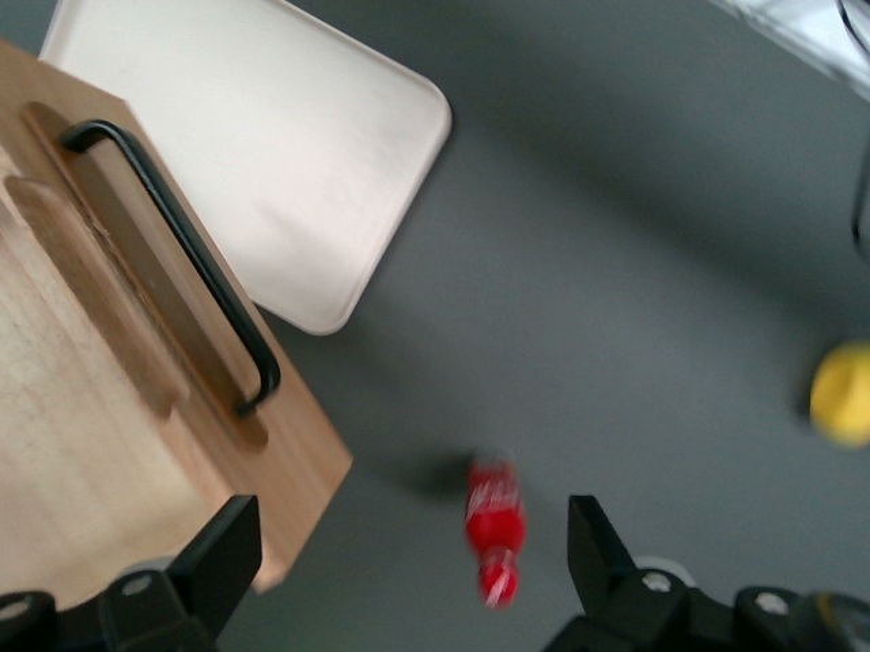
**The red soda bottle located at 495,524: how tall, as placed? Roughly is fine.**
0.19 m

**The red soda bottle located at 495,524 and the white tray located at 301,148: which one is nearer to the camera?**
the red soda bottle

